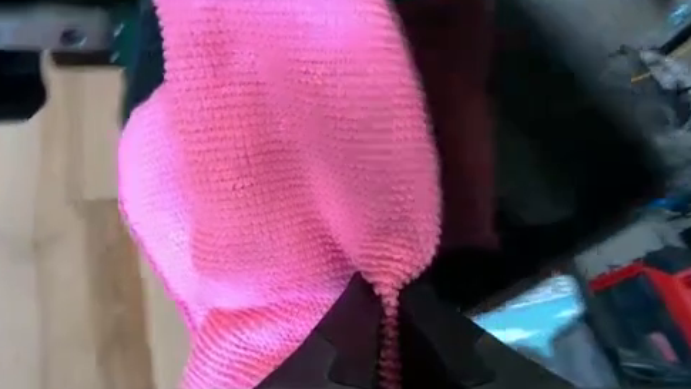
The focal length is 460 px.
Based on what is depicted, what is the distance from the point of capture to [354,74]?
0.333 ft

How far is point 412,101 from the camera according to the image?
10.0 cm

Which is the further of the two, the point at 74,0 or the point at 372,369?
the point at 74,0

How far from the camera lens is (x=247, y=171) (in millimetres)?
110

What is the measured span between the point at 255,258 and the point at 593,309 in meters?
0.45

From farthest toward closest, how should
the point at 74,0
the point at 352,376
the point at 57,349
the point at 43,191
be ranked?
the point at 43,191 → the point at 57,349 → the point at 74,0 → the point at 352,376

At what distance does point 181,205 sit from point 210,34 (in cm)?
4.2

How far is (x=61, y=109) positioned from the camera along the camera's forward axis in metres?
0.34

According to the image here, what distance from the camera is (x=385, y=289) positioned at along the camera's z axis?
9.1cm

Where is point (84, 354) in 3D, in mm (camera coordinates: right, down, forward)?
(-156, 95, 270)

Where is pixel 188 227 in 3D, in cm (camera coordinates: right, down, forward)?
(-3.9, 0.8, 11.6)

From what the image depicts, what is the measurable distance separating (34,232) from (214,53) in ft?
0.83

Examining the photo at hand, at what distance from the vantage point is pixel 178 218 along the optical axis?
0.383 feet

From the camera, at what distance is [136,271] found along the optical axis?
1.003ft

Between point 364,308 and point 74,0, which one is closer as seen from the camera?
point 364,308

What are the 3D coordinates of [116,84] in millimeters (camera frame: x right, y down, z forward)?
(-181, -86, 367)

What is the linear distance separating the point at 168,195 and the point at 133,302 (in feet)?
0.70

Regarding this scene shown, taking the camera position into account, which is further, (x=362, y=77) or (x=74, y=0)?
(x=74, y=0)

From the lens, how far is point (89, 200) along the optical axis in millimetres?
316

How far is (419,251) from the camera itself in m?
0.10

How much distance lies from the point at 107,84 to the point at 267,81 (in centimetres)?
31.0

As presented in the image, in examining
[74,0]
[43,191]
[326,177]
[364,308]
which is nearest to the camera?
[364,308]

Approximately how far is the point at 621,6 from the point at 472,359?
129.31 inches
